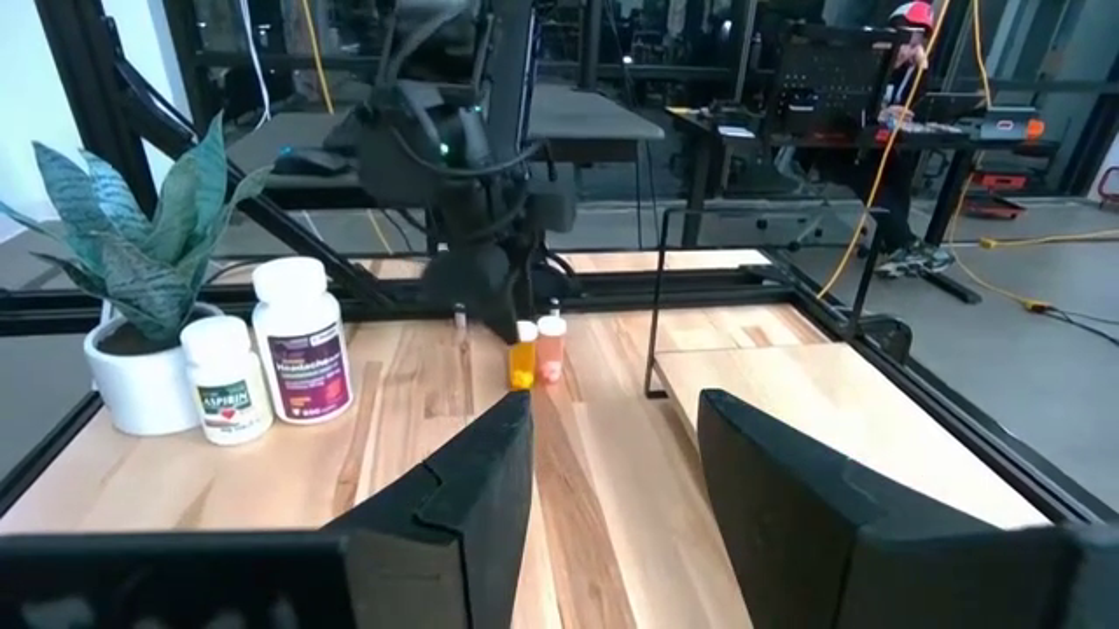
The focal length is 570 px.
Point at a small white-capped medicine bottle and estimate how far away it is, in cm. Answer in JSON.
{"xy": [298, 315], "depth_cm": 42.9}
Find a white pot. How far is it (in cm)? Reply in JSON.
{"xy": [145, 387], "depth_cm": 43.7}
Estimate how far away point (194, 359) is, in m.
0.413
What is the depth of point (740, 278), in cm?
75.1
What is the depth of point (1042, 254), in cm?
339.7
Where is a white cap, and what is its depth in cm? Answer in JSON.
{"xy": [289, 278], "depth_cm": 42.8}
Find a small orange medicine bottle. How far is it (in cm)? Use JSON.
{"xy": [521, 352], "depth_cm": 52.2}
